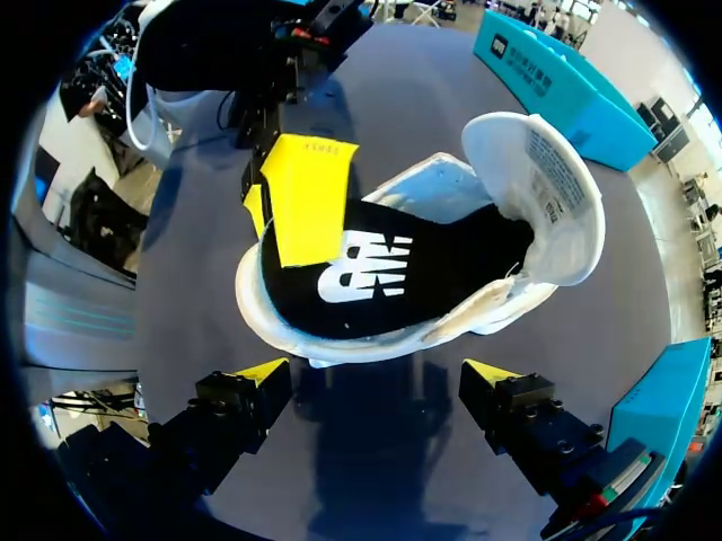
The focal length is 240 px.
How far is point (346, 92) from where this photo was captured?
27.7 cm

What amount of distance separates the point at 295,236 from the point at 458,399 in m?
0.20

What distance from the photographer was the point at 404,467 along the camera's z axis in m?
0.17

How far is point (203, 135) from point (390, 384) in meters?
0.45

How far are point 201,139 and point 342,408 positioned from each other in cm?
43.8

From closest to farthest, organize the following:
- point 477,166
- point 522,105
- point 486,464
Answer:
point 477,166
point 486,464
point 522,105

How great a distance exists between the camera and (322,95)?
6.1 cm

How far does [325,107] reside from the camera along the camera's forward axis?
0.201 feet

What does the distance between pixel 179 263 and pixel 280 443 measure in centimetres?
22.9

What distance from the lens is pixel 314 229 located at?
6.9cm

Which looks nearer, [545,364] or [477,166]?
[477,166]

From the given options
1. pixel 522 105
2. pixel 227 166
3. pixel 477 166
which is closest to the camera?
pixel 477 166

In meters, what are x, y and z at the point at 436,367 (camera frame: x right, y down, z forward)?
(0.051, 0.079, 0.191)

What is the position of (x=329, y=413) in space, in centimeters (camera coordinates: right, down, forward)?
(-4.1, 11.9, 18.1)

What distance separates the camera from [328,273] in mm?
107

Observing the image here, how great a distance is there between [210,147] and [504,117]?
38.3cm

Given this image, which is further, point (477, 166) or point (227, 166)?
point (227, 166)

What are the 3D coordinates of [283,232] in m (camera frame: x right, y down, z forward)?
(-0.028, -0.013, 0.067)

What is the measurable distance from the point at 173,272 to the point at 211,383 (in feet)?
0.79

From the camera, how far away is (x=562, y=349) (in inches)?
7.56

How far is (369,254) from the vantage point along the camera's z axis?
12.2 cm

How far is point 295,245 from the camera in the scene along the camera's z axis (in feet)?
0.22

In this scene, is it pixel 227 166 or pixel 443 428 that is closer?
pixel 443 428
